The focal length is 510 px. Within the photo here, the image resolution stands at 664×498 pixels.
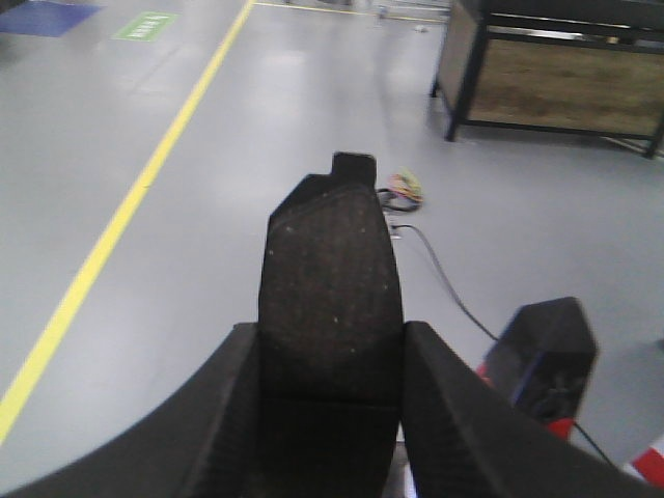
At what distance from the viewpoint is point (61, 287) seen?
60.81 inches

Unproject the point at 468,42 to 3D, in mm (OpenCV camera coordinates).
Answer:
(652, -907, 2438)

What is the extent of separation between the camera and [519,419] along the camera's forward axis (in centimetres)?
8.0

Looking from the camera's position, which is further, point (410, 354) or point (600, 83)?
point (600, 83)

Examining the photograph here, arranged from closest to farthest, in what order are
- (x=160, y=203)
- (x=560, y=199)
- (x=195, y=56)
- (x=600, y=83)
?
1. (x=160, y=203)
2. (x=560, y=199)
3. (x=600, y=83)
4. (x=195, y=56)

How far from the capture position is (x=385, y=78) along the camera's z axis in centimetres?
329.2

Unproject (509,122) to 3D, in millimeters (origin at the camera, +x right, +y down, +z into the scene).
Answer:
(903, -557, 2592)

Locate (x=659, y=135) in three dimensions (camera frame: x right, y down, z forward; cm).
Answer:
(166.3, -49.7, 261.1)

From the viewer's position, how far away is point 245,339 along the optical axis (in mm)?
113

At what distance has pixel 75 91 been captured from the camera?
2704mm

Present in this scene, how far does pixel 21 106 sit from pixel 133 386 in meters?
1.88

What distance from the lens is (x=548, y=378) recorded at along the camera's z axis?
2.377 ft

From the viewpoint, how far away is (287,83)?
10.097 ft

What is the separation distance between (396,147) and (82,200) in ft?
4.64

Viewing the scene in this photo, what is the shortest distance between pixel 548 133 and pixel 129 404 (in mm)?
2485

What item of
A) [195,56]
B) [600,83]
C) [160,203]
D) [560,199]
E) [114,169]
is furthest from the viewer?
[195,56]

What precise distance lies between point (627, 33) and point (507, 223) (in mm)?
1063

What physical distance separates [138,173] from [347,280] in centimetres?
214.8

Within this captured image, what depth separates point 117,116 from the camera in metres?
2.51

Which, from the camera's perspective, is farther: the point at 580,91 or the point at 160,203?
the point at 580,91

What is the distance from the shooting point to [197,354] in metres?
1.39

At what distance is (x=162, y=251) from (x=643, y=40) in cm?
226.7
